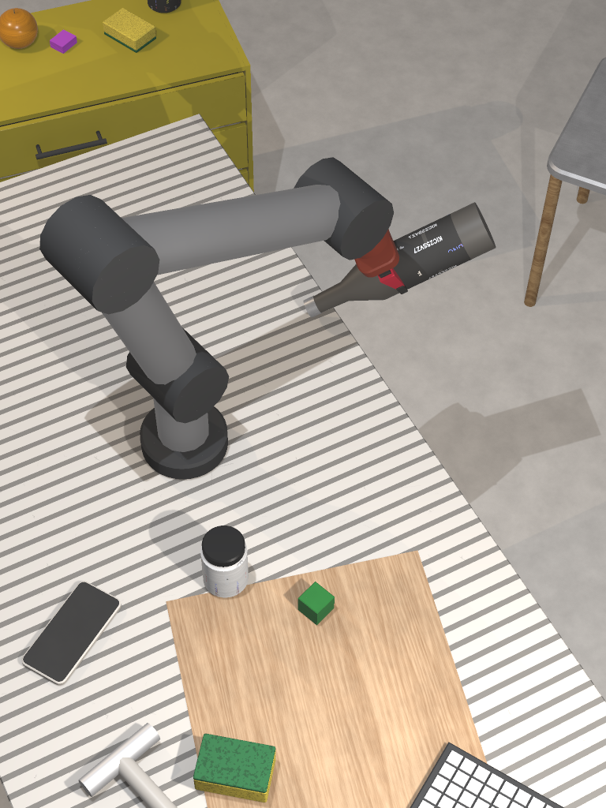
Along the camera's viewing axis, the block seen at (316, 603) is 190cm out.
Going straight from the bottle seen at (415, 259) to pixel (357, 206) covers 29cm.
The bottle seen at (415, 259) lies at roughly 213cm from the camera.
The hammer seen at (129, 769) has a depth from the camera of 177cm.
From the viewpoint of this photo, the sponge seen at (234, 768) is 176cm away.
Checking pixel (74, 721) against pixel (312, 312), the one with less depth is pixel (74, 721).
